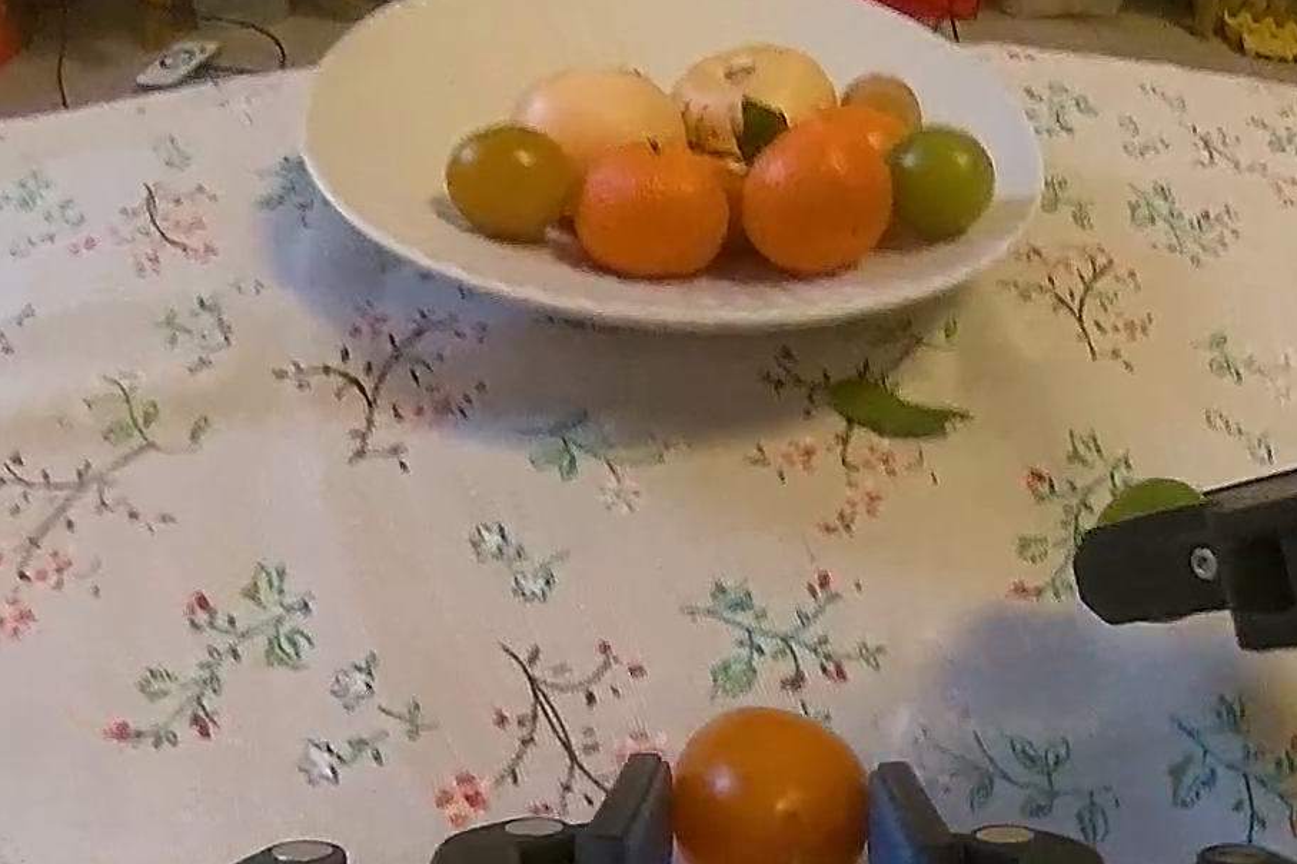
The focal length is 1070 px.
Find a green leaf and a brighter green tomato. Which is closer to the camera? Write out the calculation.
Green leaf: pixel (867, 404), depth ≈ 27.1 cm
Brighter green tomato: pixel (509, 178), depth ≈ 24.1 cm
Depths: 24.1 < 27.1
Answer: brighter green tomato
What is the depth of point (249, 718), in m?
0.19
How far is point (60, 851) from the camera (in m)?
0.17
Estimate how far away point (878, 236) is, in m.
0.26
